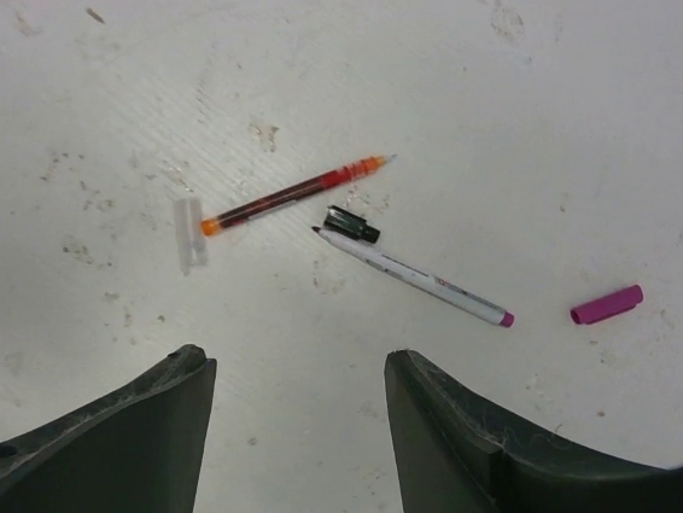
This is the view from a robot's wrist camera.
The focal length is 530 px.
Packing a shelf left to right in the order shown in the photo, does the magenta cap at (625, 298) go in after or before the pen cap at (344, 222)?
after

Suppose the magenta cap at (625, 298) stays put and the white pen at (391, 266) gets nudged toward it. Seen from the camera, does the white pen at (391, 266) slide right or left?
right

